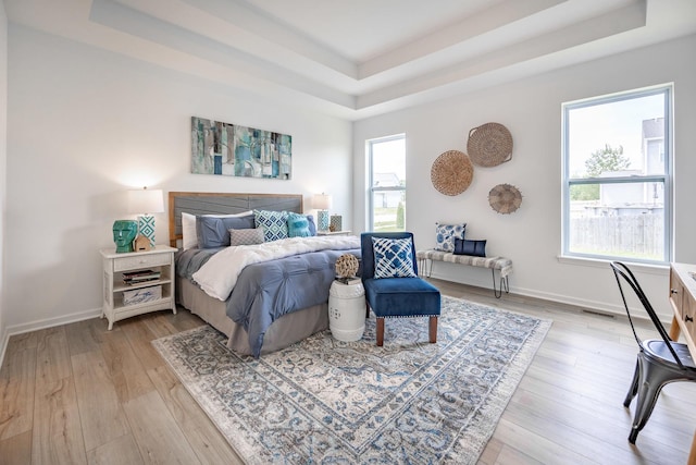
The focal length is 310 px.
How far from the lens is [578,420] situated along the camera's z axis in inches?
64.8

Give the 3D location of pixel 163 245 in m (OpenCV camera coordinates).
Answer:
(-2.08, 0.15, 3.47)

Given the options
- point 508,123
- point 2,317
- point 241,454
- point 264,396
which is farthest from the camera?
point 508,123

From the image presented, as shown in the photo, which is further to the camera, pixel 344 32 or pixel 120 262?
pixel 344 32

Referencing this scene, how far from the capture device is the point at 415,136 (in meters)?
4.85

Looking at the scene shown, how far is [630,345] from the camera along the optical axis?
2.48 metres

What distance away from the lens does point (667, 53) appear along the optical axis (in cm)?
293

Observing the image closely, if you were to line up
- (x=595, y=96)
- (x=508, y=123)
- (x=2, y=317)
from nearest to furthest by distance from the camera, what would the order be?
(x=2, y=317) < (x=595, y=96) < (x=508, y=123)

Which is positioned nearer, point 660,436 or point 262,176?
point 660,436

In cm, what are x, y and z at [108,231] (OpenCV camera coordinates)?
(-249, -1, 319)

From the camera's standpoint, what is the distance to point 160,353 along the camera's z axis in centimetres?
236

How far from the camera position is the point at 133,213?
318 centimetres

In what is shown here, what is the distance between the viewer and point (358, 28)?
10.8 feet

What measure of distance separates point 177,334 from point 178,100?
2.66 m

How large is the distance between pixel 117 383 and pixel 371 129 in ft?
16.0

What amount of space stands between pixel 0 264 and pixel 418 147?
477 cm

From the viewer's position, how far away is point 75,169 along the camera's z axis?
2977 mm

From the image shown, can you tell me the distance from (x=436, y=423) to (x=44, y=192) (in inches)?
147

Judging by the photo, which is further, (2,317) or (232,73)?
(232,73)

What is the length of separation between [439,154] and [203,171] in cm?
329

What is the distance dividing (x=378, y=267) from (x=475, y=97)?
9.58 feet

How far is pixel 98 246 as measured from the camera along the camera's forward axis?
3.14 m

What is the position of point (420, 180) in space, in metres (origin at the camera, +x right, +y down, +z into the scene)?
(1.14, -0.83, 4.86)
